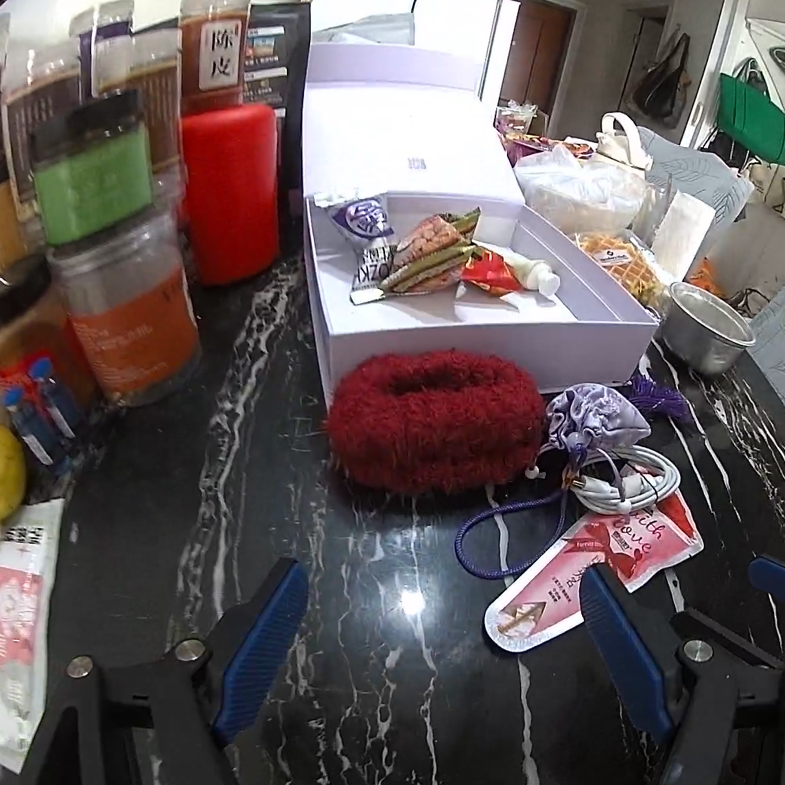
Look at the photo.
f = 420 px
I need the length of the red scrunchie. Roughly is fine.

104 millimeters

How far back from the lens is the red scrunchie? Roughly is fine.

180 millimeters

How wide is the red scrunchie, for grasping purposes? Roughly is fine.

68 millimeters

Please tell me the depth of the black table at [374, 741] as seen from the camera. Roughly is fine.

133 millimeters

